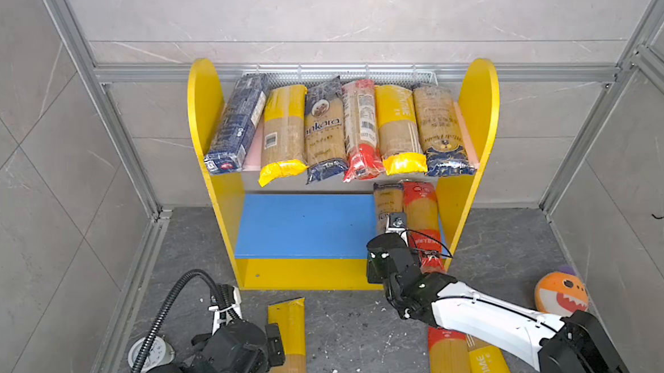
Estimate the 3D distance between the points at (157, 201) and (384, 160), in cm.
82.7
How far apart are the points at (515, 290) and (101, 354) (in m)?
1.033
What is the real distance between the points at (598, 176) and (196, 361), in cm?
106.5
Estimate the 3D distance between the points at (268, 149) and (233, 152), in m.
0.065
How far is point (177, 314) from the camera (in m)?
1.008
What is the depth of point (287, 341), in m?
0.932
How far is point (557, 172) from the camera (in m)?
1.177
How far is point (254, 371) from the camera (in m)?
0.542
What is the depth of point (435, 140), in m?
0.728
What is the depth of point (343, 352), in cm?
94.2
